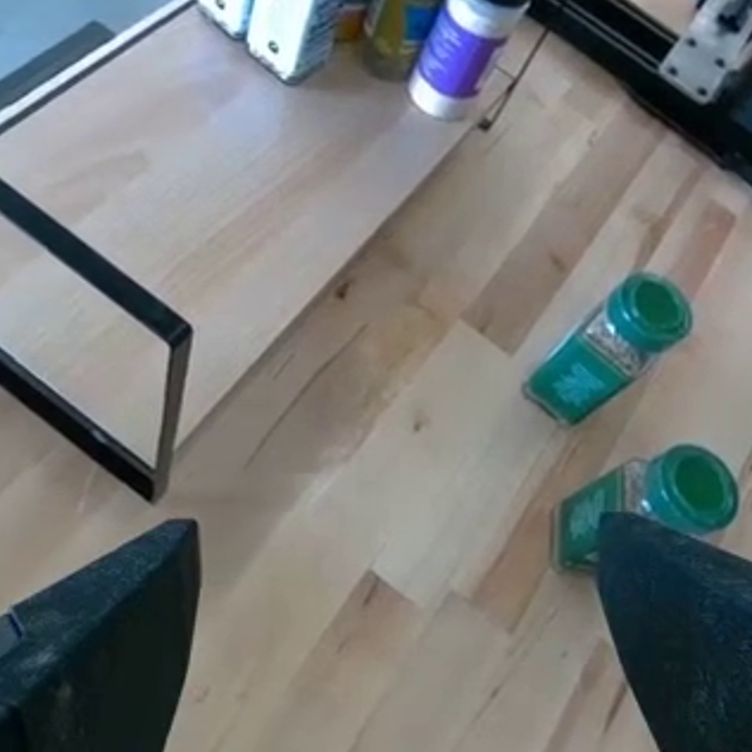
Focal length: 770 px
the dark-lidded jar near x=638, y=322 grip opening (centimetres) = 4.1
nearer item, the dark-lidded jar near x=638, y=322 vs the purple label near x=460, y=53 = dark-lidded jar
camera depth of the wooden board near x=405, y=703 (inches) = 15.8
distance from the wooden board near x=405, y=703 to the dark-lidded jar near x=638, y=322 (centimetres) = 23.6
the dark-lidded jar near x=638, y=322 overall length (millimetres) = 107
